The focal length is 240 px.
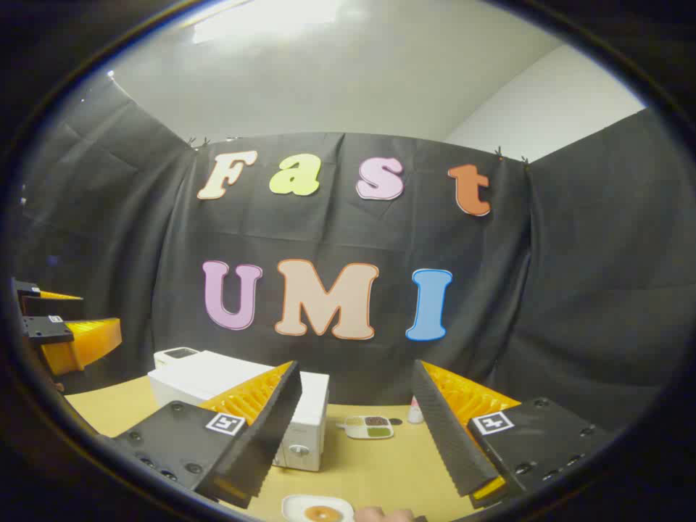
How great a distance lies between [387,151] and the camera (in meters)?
0.881

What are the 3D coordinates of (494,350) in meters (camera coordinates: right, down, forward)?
(0.600, 0.420, 0.755)

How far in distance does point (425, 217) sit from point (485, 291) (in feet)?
1.313

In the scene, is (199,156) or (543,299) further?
(199,156)

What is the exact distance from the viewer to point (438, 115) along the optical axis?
1568 mm

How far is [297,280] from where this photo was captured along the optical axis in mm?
805

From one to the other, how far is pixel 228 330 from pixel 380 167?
94.8 centimetres

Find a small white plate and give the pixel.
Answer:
(317, 510)

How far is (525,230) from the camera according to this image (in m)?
0.790

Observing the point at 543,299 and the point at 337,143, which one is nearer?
the point at 543,299

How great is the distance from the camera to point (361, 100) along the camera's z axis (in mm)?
1494

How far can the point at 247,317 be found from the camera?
79.9 centimetres

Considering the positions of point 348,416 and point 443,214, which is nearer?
point 348,416

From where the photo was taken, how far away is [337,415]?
0.663 metres

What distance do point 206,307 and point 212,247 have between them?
0.907ft

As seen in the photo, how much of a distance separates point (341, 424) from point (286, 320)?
46.7 cm

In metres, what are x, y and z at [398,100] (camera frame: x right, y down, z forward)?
(0.392, -1.532, 1.470)

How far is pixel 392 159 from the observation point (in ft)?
2.836
